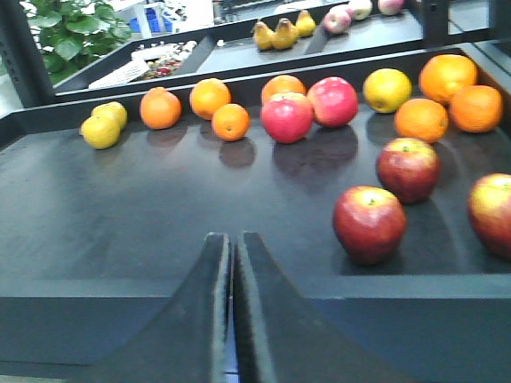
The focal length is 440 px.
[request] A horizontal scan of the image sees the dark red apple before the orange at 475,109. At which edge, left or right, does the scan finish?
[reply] right
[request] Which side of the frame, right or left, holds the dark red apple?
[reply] right
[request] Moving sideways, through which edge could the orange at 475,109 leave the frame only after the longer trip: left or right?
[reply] left
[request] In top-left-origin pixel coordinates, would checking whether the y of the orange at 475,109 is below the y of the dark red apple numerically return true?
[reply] yes
